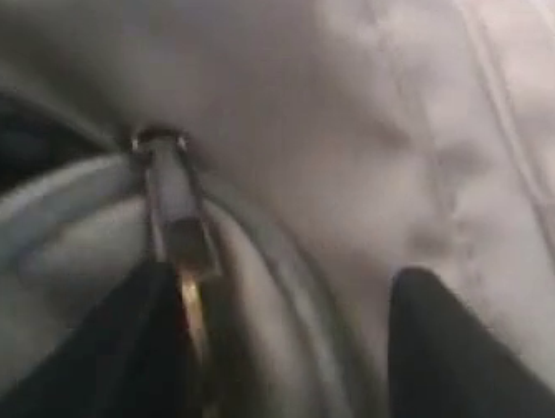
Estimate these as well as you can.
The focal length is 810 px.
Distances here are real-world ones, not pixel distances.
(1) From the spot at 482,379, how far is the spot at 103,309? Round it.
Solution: approximately 2 in
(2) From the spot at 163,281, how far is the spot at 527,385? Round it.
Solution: approximately 2 in
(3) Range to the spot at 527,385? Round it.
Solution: approximately 4 in
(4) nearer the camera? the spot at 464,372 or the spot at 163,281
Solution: the spot at 464,372
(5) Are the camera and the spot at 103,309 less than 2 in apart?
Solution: no
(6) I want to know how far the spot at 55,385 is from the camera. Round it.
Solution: approximately 3 in
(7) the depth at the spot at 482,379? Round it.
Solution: approximately 3 in
